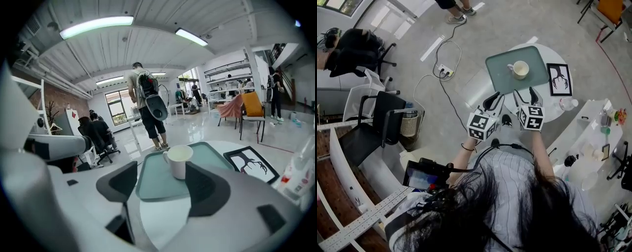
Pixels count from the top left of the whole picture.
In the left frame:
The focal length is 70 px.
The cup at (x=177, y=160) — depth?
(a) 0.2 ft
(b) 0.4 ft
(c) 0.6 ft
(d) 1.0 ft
(c)

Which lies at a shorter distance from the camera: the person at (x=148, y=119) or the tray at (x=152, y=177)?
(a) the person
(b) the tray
(b)

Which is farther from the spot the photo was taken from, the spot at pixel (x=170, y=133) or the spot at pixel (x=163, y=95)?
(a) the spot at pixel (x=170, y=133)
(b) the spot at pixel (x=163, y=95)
(b)

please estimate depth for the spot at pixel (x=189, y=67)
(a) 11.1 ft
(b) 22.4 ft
(a)

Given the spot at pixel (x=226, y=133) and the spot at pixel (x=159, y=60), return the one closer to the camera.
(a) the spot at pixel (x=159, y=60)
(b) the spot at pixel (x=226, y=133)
(b)

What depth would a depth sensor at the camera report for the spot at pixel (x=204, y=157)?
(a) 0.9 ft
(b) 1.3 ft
(a)

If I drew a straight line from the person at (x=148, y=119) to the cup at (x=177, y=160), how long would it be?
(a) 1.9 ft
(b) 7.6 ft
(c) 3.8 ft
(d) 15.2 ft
(c)

